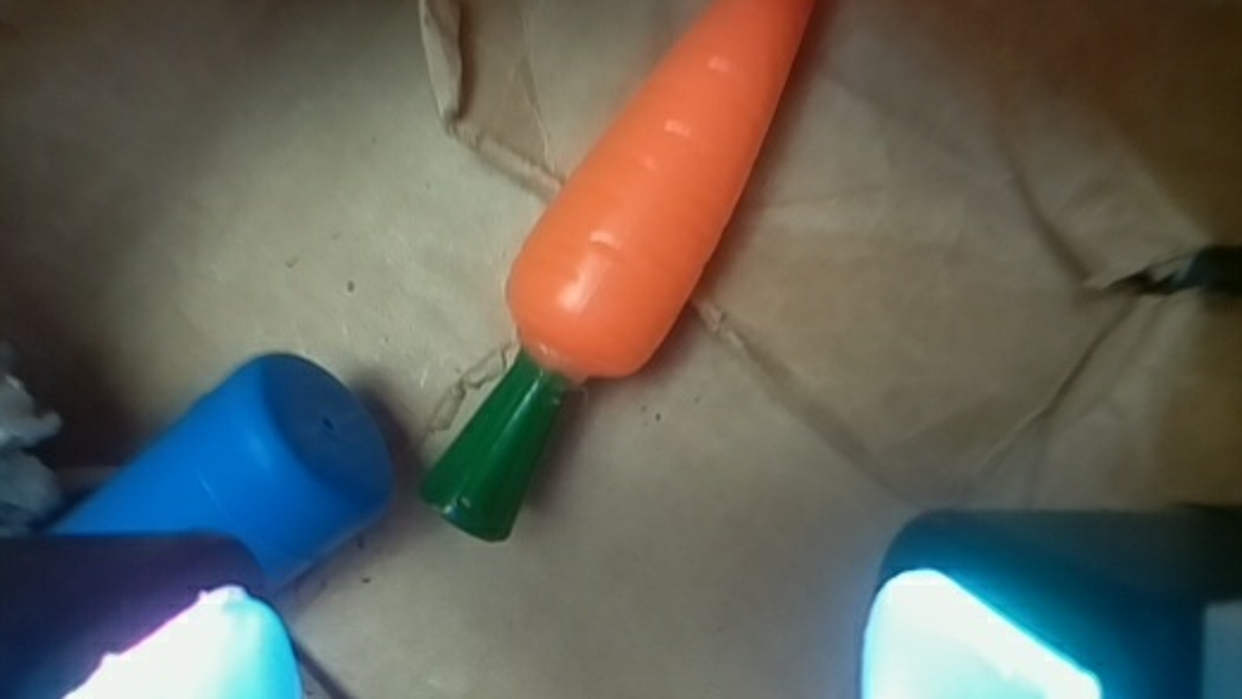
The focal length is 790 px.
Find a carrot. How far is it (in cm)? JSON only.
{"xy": [674, 179], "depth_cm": 13.0}
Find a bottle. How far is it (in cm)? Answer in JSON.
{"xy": [255, 464], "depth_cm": 11.6}
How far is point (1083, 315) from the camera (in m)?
0.14
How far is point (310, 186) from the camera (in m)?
0.16
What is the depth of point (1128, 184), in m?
0.12
